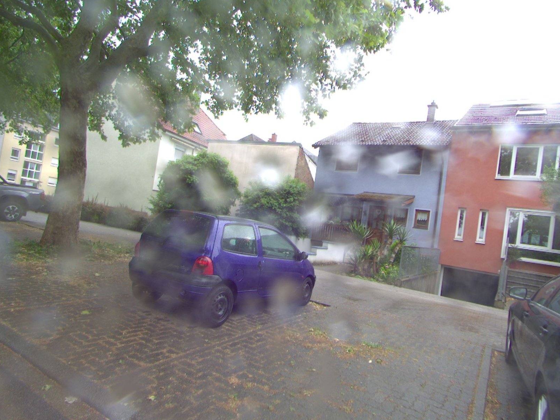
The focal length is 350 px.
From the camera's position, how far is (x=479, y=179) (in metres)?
14.9

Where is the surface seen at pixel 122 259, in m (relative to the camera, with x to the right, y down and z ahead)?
(-3.72, 1.13, 8.46)

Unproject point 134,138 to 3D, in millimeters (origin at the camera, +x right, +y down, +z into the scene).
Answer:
(-5652, -2687, 14079)

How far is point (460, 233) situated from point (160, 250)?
14292 mm

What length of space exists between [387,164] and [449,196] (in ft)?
11.2

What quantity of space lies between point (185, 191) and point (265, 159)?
6114 millimetres

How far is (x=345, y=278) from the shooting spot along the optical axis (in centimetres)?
1042

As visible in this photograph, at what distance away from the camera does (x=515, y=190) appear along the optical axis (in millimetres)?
14027

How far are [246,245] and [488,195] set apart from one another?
13569 millimetres

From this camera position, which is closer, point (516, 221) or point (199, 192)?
point (516, 221)

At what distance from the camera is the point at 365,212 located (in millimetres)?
17621

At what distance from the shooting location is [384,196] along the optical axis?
16402 mm

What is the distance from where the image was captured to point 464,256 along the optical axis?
14818mm

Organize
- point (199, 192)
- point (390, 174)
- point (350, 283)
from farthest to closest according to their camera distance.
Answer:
point (199, 192), point (390, 174), point (350, 283)

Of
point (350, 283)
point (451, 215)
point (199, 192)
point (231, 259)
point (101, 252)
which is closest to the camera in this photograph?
point (231, 259)

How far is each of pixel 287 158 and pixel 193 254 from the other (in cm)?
1754

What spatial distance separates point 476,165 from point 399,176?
3447 mm

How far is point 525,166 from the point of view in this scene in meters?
17.2

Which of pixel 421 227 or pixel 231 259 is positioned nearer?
pixel 231 259

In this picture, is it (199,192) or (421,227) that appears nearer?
(421,227)

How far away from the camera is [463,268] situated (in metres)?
15.1

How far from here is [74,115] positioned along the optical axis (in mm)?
8123

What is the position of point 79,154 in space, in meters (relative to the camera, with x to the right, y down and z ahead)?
(-4.54, -1.21, 8.24)
